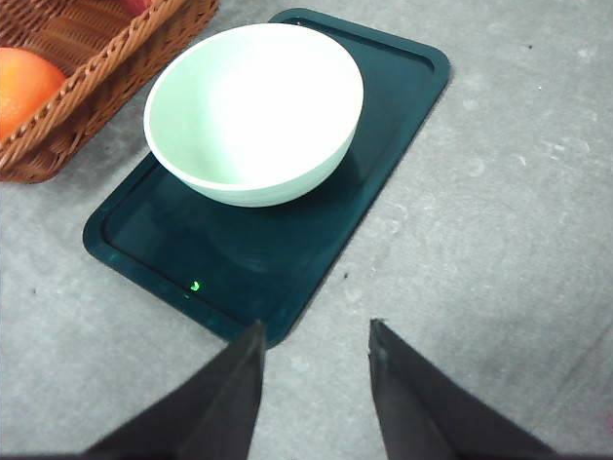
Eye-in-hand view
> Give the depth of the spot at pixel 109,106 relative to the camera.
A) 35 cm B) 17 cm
A
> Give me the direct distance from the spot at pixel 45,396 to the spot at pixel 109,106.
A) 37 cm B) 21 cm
B
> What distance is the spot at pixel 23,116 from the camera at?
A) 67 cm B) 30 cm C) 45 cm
B
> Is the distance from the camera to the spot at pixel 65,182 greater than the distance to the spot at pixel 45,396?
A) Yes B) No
A
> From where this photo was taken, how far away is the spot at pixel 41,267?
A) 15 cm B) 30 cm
B
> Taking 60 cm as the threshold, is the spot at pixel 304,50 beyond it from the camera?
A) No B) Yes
A
